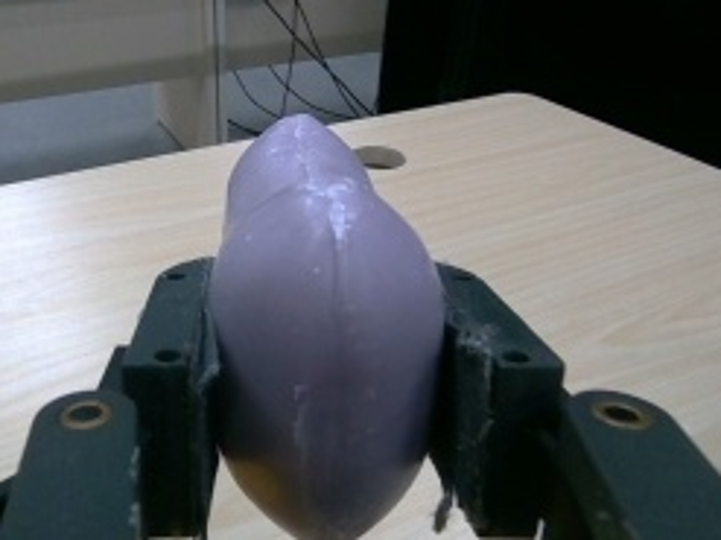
Query: By what amount is the point at (45, 112) deeper than the purple eggplant-shaped toy at pixel (322, 340)? Reply in plain English.
Result: From the viewpoint, the point at (45, 112) is farther than the purple eggplant-shaped toy at pixel (322, 340) by approximately 2.54 meters.
Query: Pick the nearer of the point at (696, 275) and the point at (56, 156). Reply in plain English.
Result: Of the point at (696, 275) and the point at (56, 156), the lower depth value goes to the point at (696, 275).
Query: Work out how far the point at (465, 94) is from the camera's viewpoint. Reply in plain English.
Result: The point at (465, 94) sits 1.71 meters from the camera.
